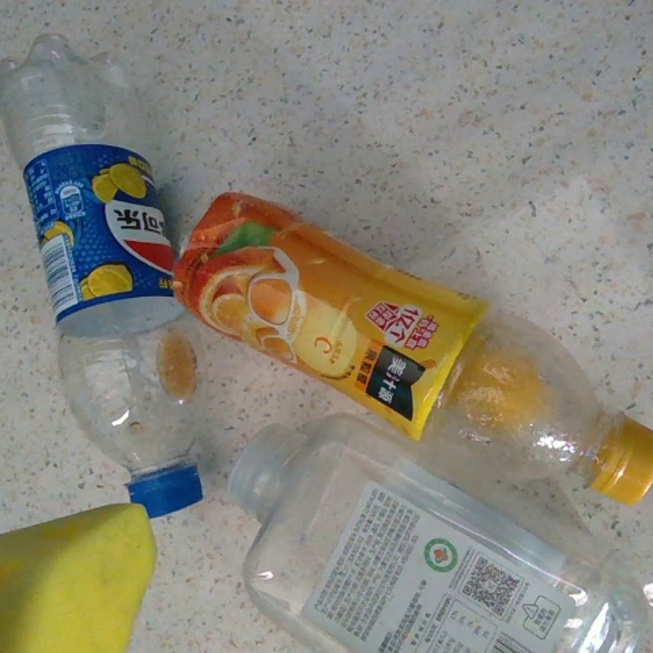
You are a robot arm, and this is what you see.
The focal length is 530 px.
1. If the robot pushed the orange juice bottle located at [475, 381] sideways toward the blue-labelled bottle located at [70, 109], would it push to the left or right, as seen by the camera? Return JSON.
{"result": "left"}
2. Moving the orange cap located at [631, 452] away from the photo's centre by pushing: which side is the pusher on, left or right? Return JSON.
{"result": "left"}
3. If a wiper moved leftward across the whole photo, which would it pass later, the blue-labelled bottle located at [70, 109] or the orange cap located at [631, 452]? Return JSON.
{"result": "the blue-labelled bottle"}
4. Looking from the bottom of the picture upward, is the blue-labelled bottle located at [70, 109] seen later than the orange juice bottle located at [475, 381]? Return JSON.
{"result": "yes"}
